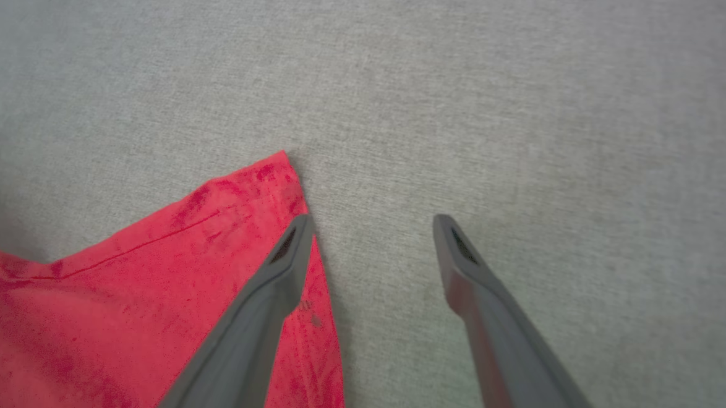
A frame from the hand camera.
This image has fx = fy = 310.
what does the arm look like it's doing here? Probably reaching for or handling red cloth.
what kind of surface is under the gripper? It's a plain grey surface with a slightly mottled texture.
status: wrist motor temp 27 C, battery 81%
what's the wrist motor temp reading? The wrist motor temp is 27 C.
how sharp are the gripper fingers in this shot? Somewhat blurry, out of focus.
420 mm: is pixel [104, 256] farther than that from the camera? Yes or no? No
